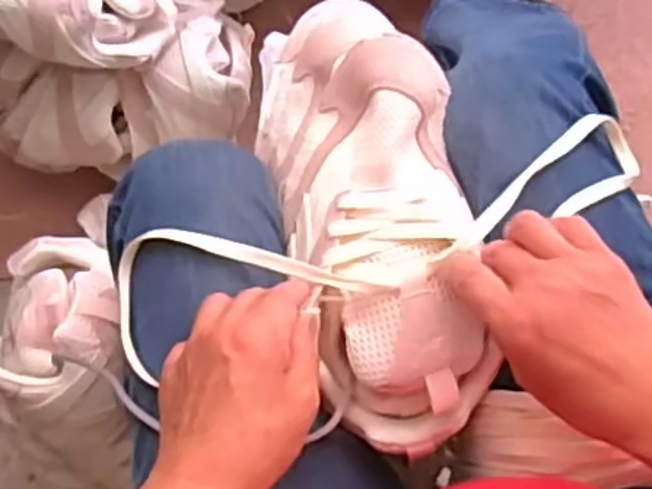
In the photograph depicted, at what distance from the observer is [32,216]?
3.096ft

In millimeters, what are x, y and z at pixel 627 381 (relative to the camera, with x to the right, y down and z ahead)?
(134, 61, 364)

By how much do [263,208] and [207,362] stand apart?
12.5 centimetres

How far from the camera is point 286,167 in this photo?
519 mm

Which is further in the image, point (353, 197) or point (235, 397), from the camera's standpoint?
point (353, 197)

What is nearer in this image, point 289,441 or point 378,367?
point 289,441

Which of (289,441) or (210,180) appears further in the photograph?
(210,180)

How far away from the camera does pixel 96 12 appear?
0.676m

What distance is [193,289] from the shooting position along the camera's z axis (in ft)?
1.517

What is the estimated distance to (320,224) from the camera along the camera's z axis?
46.5 centimetres

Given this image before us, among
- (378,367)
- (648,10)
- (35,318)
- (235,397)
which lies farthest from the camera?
(648,10)

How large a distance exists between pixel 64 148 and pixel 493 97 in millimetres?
484

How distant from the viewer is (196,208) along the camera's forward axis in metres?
0.468

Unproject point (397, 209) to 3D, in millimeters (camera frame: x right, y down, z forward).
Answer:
(39, -19, 447)

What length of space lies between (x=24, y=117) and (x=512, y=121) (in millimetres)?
529

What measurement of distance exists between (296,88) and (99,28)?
10.52 inches

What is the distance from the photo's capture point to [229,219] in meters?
0.472

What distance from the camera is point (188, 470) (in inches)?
14.40

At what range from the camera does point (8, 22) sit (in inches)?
26.96

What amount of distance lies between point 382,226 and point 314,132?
8.4 cm

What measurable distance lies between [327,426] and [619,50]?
0.647 meters

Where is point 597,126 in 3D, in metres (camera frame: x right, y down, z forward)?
(0.158, -0.069, 0.477)

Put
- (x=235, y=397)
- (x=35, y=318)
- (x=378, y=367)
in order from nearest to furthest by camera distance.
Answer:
(x=235, y=397)
(x=378, y=367)
(x=35, y=318)
